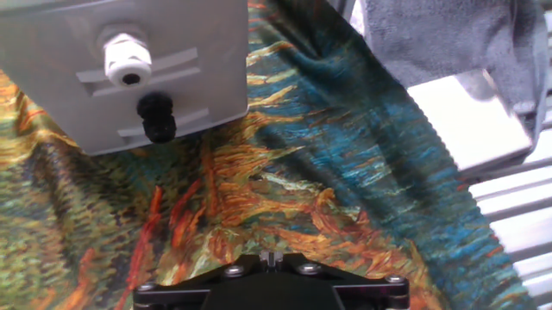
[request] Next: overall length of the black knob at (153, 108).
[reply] 4.2 centimetres.
